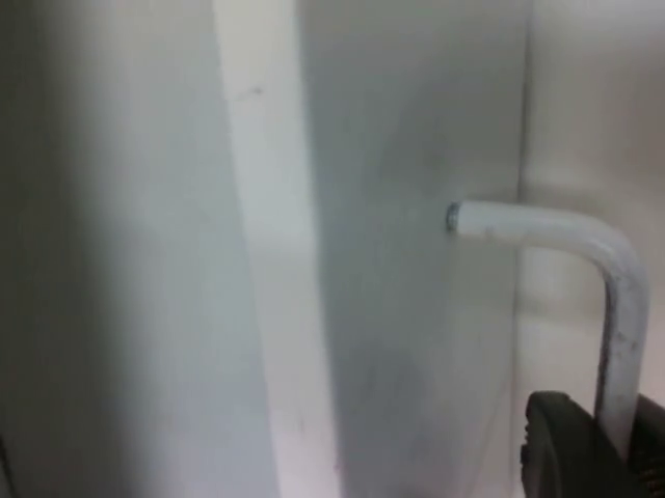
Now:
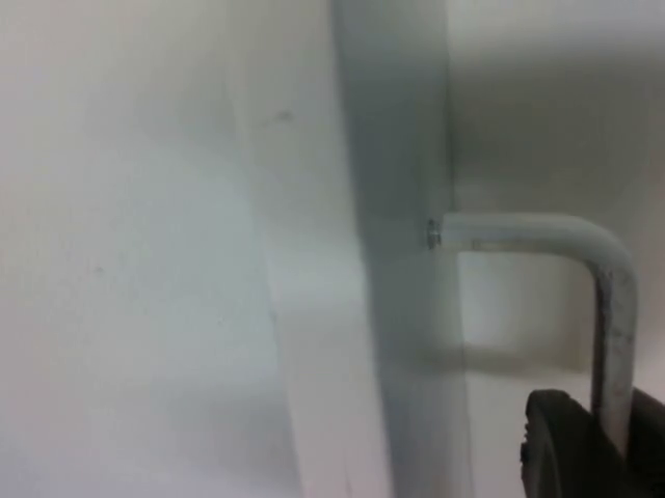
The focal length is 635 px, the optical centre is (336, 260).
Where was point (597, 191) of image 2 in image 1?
out of view
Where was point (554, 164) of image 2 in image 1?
out of view
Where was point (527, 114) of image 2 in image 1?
out of view
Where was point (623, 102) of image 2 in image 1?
out of view
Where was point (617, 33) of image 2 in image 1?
out of view
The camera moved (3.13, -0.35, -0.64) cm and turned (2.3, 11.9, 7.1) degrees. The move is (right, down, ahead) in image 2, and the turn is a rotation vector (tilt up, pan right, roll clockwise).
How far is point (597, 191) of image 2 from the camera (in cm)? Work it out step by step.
Same point in image 1: out of view, so can't triangulate
Depth: about 11.9 cm
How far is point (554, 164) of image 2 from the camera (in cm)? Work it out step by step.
Same point in image 1: out of view, so can't triangulate
Depth: about 12.0 cm
